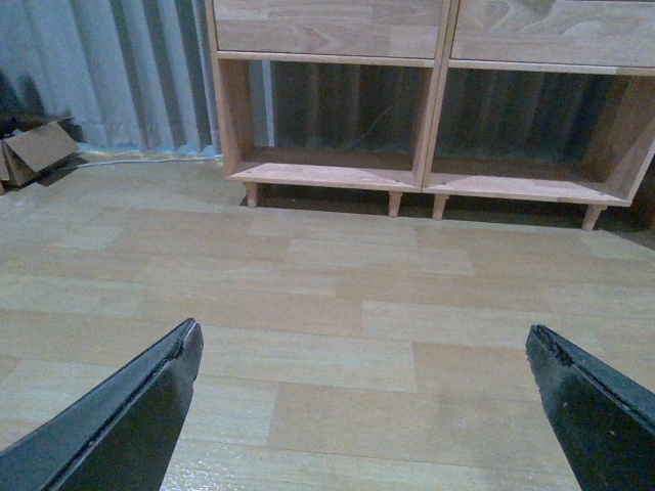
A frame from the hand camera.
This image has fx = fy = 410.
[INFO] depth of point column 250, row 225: 121.6 cm.
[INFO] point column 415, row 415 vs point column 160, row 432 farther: Point column 415, row 415.
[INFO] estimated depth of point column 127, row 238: 112.9 cm.
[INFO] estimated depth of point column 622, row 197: 122.0 cm.
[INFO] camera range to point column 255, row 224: 122.3 cm.
